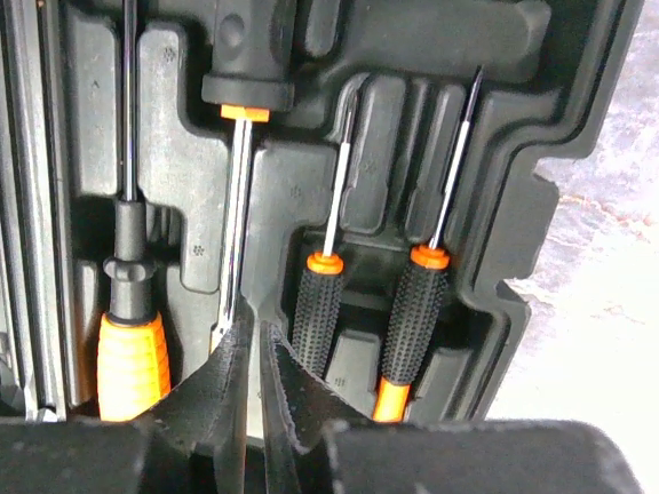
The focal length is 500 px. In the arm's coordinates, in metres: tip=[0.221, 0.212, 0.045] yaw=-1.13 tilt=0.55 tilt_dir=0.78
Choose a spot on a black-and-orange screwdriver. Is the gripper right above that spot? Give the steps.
Black-and-orange screwdriver: at (319, 288)
Going straight down, the gripper lands at: (263, 314)
Error right in the image ≈ 0.019 m
Error up in the image ≈ 0.012 m
Image right, in the arm's axes = (cos(yaw), sin(yaw)) = (cos(-1.13), sin(-1.13)) = (0.427, -0.904)
Image up, in the arm's axes = (-sin(yaw), cos(yaw)) = (0.904, 0.427)
Move = error right × image right + error up × image up = 0.019 × (0.427, -0.904) + 0.012 × (0.904, 0.427) = (0.019, -0.012) m
Goal = tip + move = (0.221, 0.212) + (0.019, -0.012) = (0.240, 0.200) m
Length of the move = √(0.019² + (-0.012)²) = 0.022 m
Lined up (within 0.02 m)? 0.022 ≥ 0.02, so no
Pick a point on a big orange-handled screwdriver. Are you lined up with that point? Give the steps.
Big orange-handled screwdriver: at (420, 291)
Going straight down, the gripper lands at: (263, 314)
Error right in the image ≈ 0.048 m
Error up in the image ≈ 0.014 m
Image right, in the arm's axes = (cos(yaw), sin(yaw)) = (cos(-1.13), sin(-1.13)) = (0.427, -0.904)
Image up, in the arm's axes = (-sin(yaw), cos(yaw)) = (0.904, 0.427)
Move = error right × image right + error up × image up = 0.048 × (0.427, -0.904) + 0.014 × (0.904, 0.427) = (0.033, -0.037) m
Goal = tip + move = (0.221, 0.212) + (0.033, -0.037) = (0.254, 0.175) m
Length of the move = √(0.033² + (-0.037)²) = 0.050 m
Lined up (within 0.02 m)? 0.050 ≥ 0.02, so no
